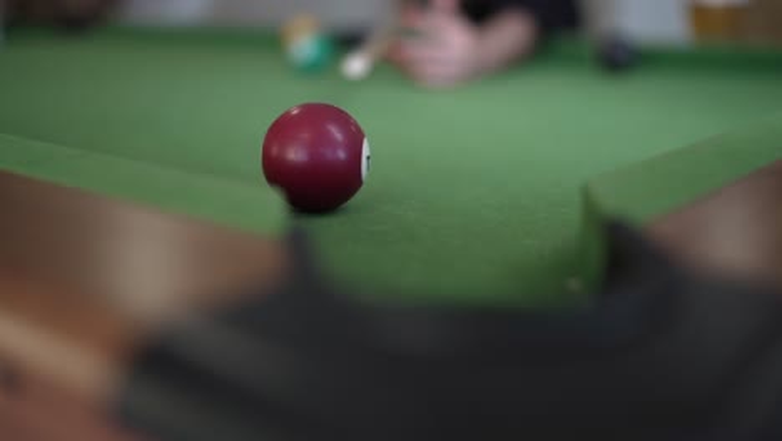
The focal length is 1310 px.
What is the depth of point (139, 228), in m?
0.561
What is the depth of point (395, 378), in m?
0.458
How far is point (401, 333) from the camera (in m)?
0.476
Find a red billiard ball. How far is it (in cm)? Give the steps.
Position in the image: (316, 157)
Edge pixels: (286, 111), (345, 202)
Apparent size = √((345 - 286)² + (202 - 111)²) = 108 px
Actual size ≈ 5.7 cm
Depth = focal length · actual size / apparent size = 1310 · 5.7 / 108 = 69.1 cm
